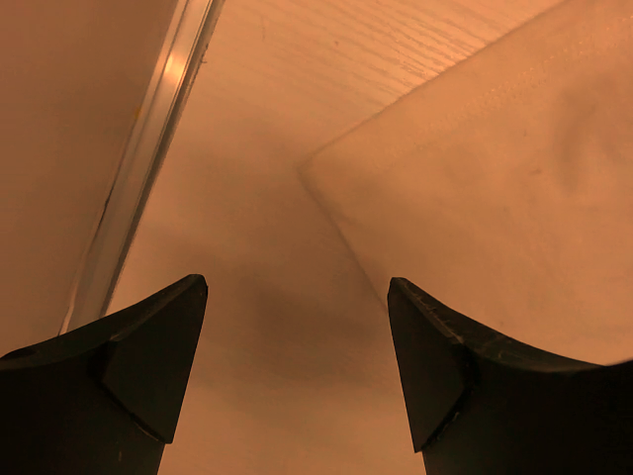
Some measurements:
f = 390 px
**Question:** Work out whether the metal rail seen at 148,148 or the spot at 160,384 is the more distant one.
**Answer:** The metal rail seen at 148,148.

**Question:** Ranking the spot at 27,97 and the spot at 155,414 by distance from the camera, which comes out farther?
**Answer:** The spot at 27,97.

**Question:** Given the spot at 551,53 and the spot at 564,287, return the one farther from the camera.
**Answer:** The spot at 564,287.

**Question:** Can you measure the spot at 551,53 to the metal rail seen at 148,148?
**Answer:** 16.5 cm.

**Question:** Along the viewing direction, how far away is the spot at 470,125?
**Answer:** 15.0 cm.

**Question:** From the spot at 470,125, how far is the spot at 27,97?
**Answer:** 18.0 cm.

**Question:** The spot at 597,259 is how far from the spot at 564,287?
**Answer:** 1.7 cm.

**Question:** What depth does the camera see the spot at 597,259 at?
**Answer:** 15.7 cm.

